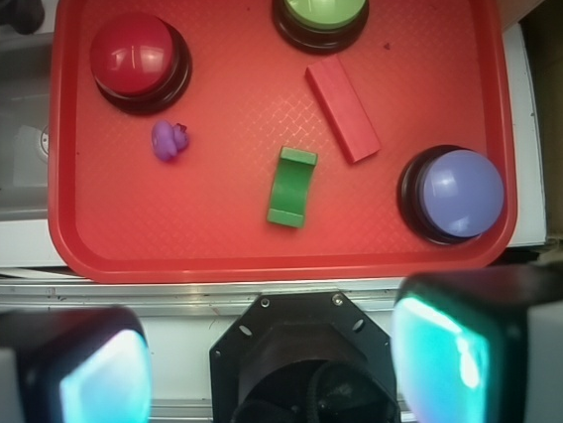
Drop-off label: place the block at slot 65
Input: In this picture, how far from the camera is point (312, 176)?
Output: Maybe 28.3 centimeters.
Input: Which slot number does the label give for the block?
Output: Slot 65
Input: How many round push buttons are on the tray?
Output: Three
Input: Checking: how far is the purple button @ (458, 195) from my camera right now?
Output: Somewhere near 25.8 centimeters.
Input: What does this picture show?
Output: A robot gripper's camera looks down at a tray holding round push buttons, toy blocks and a small purple object.
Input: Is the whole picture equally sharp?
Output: No, the tray area is fairly clear but the glowing gripper fingers in the foreground are blurry.
